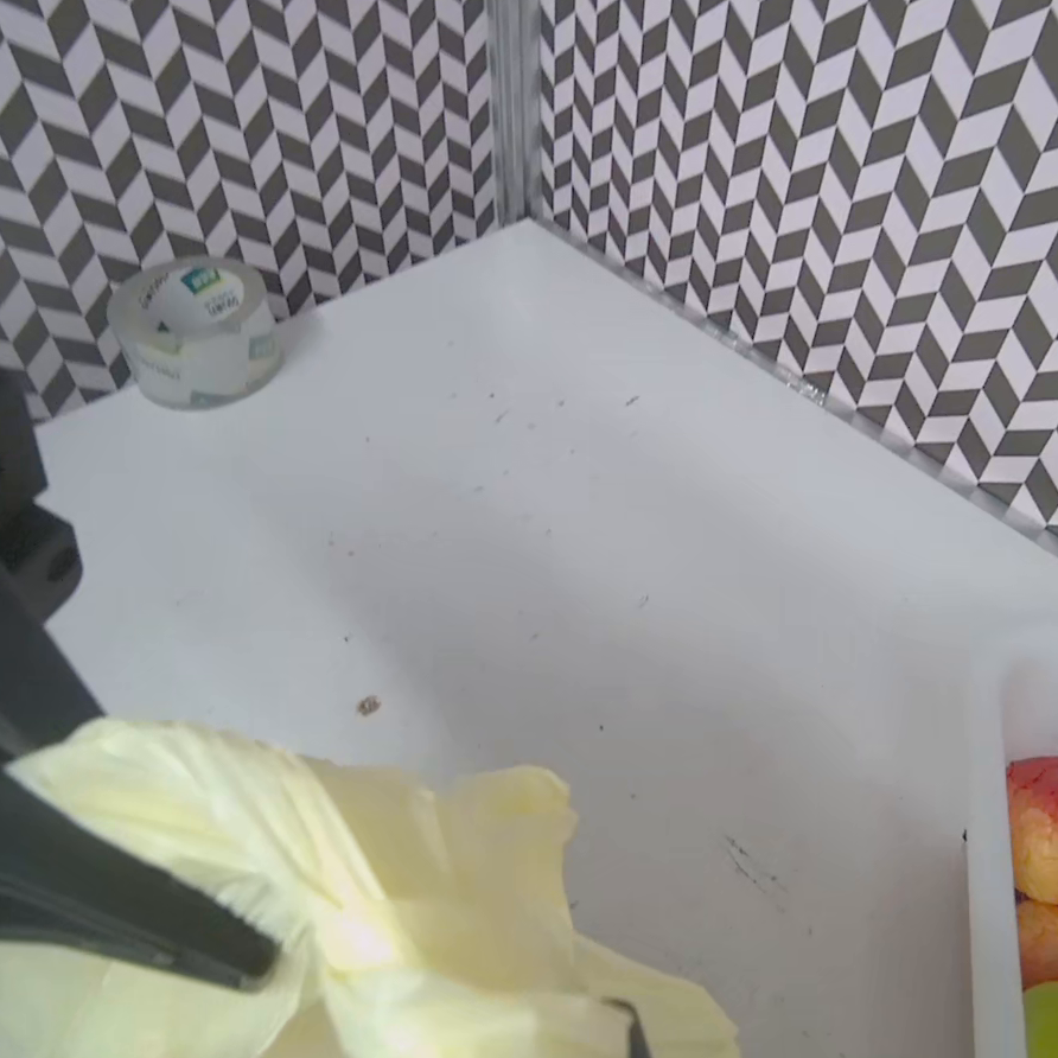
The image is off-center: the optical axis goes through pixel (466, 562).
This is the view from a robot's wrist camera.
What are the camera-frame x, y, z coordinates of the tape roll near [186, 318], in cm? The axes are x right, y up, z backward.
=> (-26.7, 20.0, -57.8)
